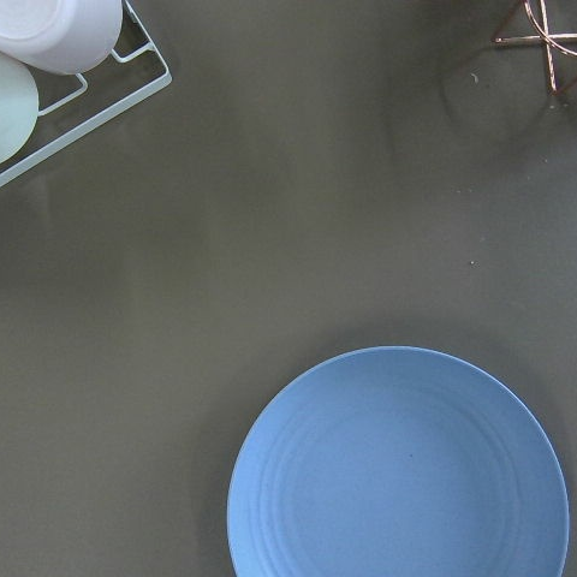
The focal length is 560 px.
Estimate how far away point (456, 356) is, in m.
0.40
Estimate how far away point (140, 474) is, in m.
0.40
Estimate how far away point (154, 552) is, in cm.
39.6
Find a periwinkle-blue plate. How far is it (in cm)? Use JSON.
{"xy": [396, 463], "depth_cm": 39.7}
